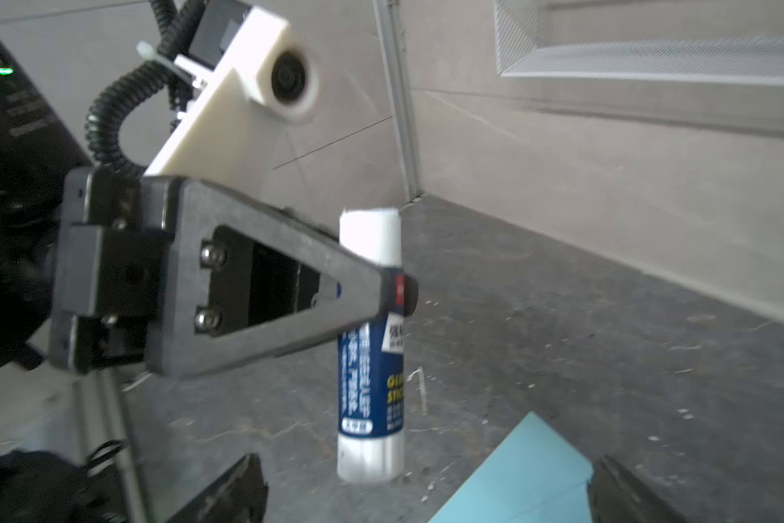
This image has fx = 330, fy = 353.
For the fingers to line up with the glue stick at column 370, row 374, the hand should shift 2 centimeters left.
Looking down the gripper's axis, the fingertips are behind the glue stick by 3 centimeters.
